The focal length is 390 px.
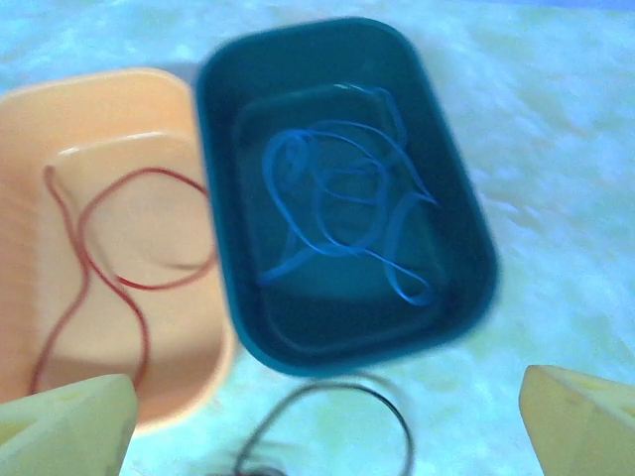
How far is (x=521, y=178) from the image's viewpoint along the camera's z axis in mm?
318

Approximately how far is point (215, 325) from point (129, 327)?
6.4cm

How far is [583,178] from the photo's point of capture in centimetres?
31.7

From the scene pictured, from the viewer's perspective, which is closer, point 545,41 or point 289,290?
point 289,290

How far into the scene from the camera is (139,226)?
305mm

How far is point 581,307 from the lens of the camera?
0.938 ft

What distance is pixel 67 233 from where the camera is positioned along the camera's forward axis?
0.991ft

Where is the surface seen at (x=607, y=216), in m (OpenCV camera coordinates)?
(0.231, -0.018, 0.307)

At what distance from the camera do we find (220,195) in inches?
9.76

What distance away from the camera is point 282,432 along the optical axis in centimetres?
26.4

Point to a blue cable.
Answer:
(356, 201)

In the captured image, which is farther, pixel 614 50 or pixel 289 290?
pixel 614 50

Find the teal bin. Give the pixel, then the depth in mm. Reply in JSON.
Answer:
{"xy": [451, 298], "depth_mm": 270}

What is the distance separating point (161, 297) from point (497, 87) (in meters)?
0.34

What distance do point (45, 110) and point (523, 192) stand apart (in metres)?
0.38

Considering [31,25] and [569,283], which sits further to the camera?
[31,25]

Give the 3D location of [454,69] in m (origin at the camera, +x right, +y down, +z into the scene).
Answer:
(0.123, -0.155, 0.351)

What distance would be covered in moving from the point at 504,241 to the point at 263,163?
0.20m

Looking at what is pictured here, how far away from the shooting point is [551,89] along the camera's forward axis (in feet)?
1.12
